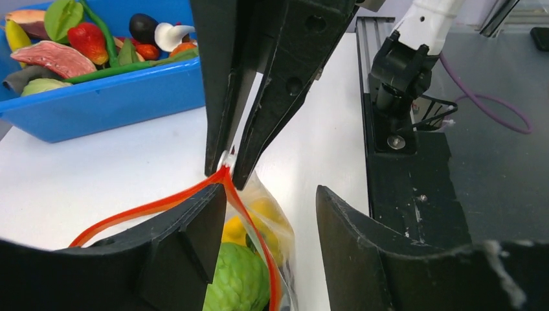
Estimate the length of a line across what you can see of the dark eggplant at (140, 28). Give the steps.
Actual size ≈ 5.5 cm
Opposite edges: (129, 27), (154, 30)
Size in the image = √((154 − 129)² + (30 − 27)²) = 25 px
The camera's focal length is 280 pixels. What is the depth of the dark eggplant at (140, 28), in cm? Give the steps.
Depth = focal length × actual size ÷ size in the image = 280 × 5.5 ÷ 25 = 61.6 cm
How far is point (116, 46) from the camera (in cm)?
59.6
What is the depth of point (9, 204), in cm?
46.6
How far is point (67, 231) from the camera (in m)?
0.43
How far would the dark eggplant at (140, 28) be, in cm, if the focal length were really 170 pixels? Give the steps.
Depth = focal length × actual size ÷ size in the image = 170 × 5.5 ÷ 25 = 37.4 cm
